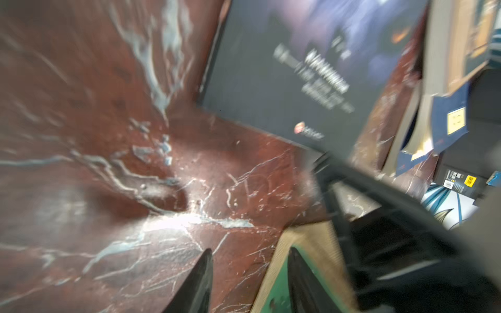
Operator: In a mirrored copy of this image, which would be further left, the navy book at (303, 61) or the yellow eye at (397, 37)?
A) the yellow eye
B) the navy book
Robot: A
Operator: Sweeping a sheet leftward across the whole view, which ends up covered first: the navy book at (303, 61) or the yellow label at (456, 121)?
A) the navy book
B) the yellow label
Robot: B
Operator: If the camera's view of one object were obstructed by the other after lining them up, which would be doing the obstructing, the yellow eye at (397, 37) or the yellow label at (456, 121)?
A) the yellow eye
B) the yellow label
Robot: A
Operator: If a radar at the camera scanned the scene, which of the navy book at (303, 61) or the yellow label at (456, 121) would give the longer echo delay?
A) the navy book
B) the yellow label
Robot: B
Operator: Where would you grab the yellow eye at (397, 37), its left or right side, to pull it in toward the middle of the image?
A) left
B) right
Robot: A
